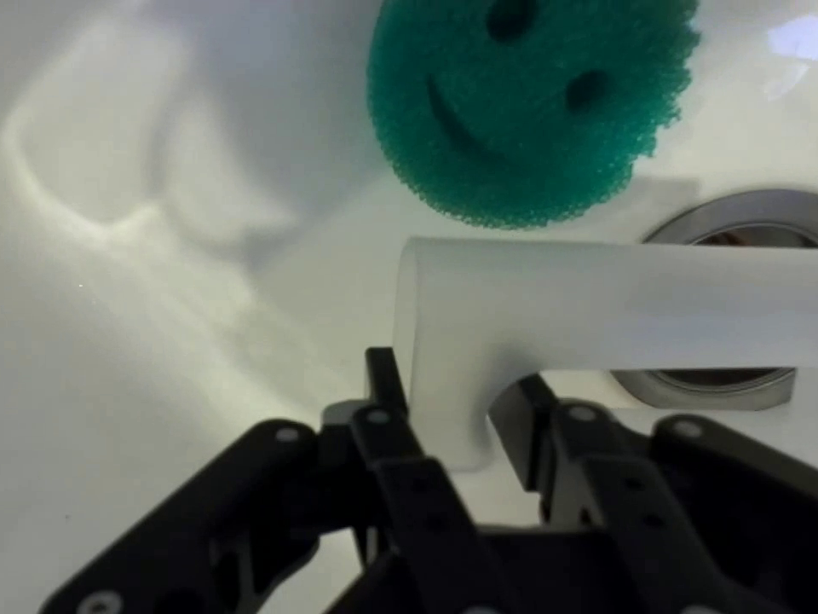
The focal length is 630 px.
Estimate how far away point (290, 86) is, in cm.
23.4
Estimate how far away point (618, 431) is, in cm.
12.2
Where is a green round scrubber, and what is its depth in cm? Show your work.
Location: (526, 88)
Edges: (371, 114), (677, 114)
Size in pixels = 677 − 371 = 306 px
True size ≈ 9.6 cm
Depth = focal length × true size ÷ size in pixels = 630 × 9.6 ÷ 306 = 19.8 cm
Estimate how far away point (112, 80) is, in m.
0.238
